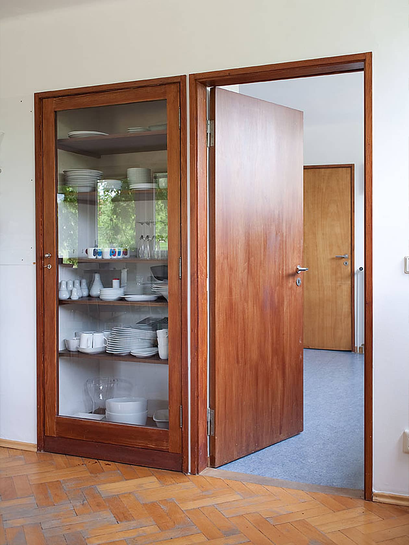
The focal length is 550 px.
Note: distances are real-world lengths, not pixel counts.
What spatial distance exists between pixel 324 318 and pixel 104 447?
4.04 metres

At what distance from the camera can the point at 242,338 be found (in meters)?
3.19

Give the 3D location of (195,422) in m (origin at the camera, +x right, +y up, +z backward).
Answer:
(-0.05, -0.79, -2.92)

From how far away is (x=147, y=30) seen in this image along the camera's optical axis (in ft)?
9.65

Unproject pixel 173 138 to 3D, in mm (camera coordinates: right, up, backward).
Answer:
(-161, 707, -2912)

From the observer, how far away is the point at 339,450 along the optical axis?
3.34 m

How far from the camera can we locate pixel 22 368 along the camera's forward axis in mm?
3340

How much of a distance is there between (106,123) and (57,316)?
44.9 inches

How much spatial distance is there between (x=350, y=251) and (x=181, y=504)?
455cm

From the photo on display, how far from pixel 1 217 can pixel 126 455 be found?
5.22ft

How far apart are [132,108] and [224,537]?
2.17 meters

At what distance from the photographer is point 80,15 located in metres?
3.09

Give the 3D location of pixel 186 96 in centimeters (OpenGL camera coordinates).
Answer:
(-9, 92, -288)

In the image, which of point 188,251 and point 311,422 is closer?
point 188,251

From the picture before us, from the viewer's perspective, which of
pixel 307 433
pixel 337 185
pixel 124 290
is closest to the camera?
pixel 124 290

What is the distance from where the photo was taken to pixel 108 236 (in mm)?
3107

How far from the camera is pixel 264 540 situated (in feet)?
7.42

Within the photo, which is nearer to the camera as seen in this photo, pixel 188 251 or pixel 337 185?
pixel 188 251

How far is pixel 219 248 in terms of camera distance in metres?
3.03

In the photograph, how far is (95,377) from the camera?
126 inches

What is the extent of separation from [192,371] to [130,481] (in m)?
0.64

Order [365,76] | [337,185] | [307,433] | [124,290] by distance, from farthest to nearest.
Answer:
[337,185]
[307,433]
[124,290]
[365,76]
